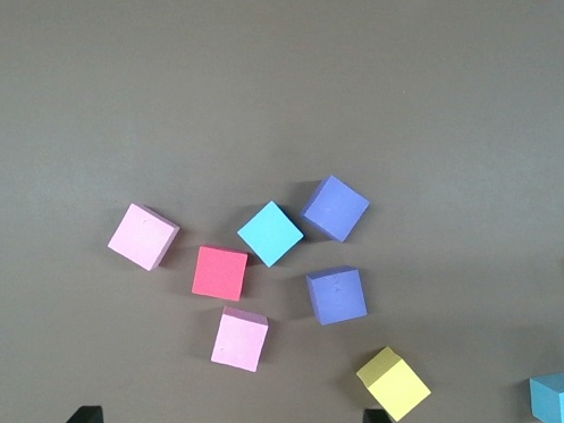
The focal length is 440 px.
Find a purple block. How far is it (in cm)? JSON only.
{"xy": [336, 288], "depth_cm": 56.0}
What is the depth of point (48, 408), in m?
0.621
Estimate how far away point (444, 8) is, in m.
0.587
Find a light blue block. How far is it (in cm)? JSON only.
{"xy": [270, 234], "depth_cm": 54.9}
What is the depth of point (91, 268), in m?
0.604
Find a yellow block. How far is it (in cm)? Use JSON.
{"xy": [386, 375], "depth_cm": 57.1}
